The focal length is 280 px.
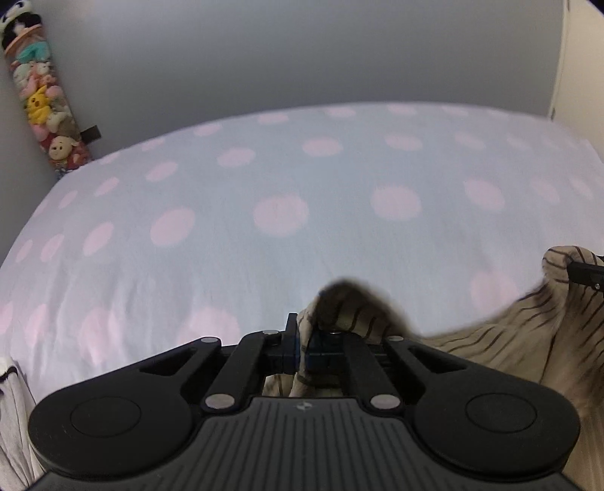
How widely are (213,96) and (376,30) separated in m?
0.653

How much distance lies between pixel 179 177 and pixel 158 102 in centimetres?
87.2

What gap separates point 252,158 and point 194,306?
0.772ft

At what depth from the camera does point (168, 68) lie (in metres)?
0.826

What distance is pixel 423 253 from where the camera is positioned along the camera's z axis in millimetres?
249

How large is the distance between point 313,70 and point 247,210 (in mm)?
815

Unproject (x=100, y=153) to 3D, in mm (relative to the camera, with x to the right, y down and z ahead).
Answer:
(-1034, -512, 1069)

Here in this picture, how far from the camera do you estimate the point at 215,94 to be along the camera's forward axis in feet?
3.021

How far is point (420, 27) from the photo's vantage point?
2.187 feet

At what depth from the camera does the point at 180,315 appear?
228mm

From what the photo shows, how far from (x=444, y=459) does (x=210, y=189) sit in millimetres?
360

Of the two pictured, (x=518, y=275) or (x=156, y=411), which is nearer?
(x=156, y=411)

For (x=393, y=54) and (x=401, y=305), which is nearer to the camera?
(x=401, y=305)

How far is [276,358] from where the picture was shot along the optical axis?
0.292ft

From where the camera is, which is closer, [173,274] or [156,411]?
[156,411]

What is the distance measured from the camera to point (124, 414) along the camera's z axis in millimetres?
43

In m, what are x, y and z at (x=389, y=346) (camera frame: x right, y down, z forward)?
(0.027, 0.029, 0.084)

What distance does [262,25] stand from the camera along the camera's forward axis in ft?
2.375

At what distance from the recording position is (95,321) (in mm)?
227

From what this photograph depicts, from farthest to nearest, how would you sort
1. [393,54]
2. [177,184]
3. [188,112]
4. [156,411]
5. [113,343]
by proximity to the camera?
[188,112], [393,54], [177,184], [113,343], [156,411]

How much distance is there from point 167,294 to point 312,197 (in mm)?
185

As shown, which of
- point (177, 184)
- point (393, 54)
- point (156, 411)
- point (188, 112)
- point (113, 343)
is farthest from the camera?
point (188, 112)

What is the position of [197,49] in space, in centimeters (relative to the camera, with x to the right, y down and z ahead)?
(-40.6, -76.4, 78.3)
